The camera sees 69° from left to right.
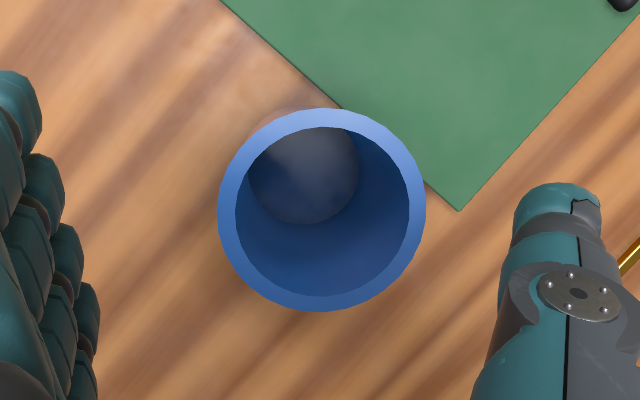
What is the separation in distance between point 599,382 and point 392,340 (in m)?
0.300

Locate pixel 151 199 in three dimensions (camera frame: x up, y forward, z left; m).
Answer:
(0.000, 0.333, 0.121)

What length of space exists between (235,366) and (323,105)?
216 millimetres

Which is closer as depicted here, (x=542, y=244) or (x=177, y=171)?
(x=542, y=244)

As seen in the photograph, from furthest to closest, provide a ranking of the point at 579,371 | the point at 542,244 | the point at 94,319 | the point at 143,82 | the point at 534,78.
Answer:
the point at 534,78
the point at 143,82
the point at 94,319
the point at 542,244
the point at 579,371

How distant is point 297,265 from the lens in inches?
10.05

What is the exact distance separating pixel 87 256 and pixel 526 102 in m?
0.340

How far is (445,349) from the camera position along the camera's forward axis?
0.387m

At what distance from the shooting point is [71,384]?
14.5 cm

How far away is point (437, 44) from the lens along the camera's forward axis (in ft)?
1.065

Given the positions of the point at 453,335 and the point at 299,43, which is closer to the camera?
the point at 299,43

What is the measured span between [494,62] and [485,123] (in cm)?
4.3

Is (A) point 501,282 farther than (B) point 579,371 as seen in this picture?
Yes

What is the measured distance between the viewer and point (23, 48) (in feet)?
0.992

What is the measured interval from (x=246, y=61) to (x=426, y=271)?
0.210 meters

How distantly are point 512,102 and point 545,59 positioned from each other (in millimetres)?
37

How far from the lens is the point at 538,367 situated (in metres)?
0.095

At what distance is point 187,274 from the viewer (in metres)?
0.349

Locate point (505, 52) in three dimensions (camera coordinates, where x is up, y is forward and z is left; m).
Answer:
(0.105, 0.331, -0.132)

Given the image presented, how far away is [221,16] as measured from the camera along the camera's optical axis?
31.0cm

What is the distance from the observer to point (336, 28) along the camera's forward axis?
315mm

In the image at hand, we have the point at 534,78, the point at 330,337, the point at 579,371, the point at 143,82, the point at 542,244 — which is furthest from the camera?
the point at 330,337

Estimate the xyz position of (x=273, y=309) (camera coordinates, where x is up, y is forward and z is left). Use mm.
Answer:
(-86, 363, 36)
